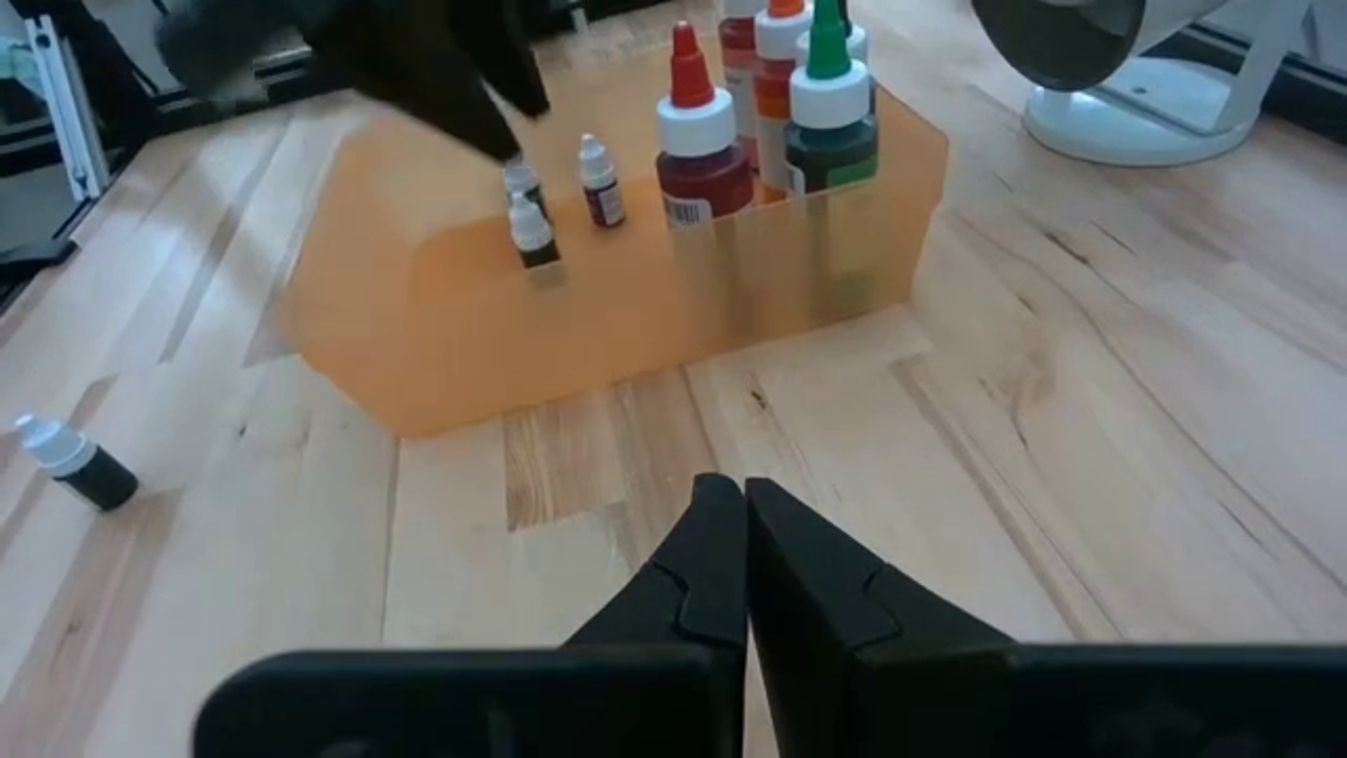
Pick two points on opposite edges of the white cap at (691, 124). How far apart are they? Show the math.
Physical size ~ 2.5 cm
Edges: (660, 130), (732, 118)
Size in pixels = sqrt((732 - 660)**2 + (130 - 118)**2) = 73 px
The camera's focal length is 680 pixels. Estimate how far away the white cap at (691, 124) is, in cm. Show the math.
Distance = focal length * physical size / size in pixels = 680 * 2.5 / 73 = 23.3 cm
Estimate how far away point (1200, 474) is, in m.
0.212
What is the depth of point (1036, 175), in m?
0.340
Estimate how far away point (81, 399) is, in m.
0.348
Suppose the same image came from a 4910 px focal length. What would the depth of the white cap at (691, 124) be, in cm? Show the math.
Distance = focal length * physical size / size in pixels = 4910 * 2.5 / 73 = 168.2 cm
